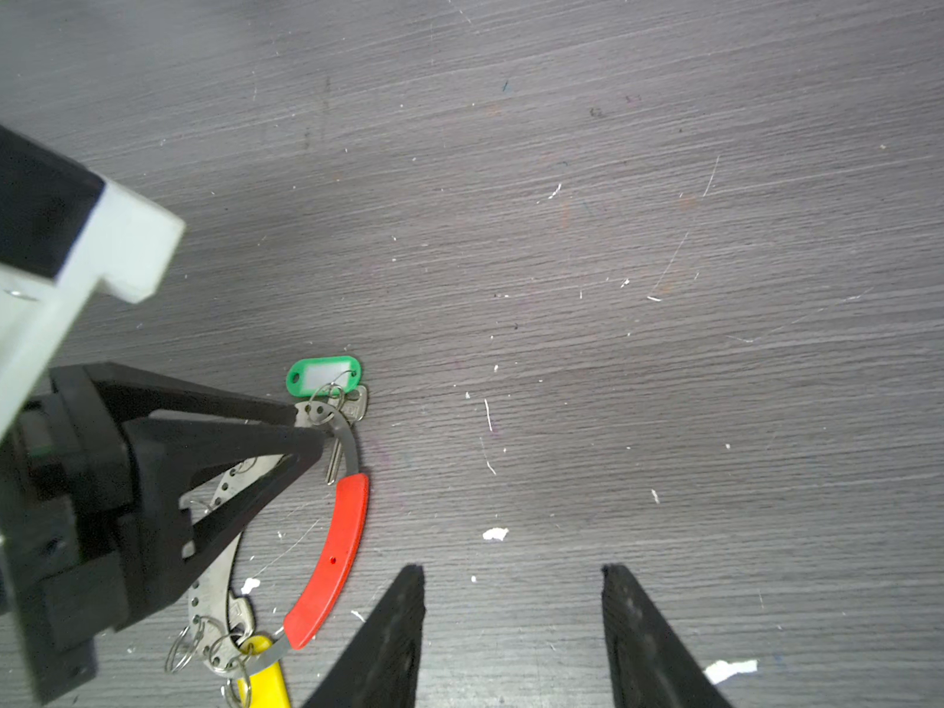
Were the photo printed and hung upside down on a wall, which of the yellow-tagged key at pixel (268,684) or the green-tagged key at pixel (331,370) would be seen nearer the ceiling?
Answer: the yellow-tagged key
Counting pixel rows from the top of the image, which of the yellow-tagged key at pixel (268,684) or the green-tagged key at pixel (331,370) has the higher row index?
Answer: the yellow-tagged key
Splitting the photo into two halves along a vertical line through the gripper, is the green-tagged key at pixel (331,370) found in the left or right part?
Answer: left
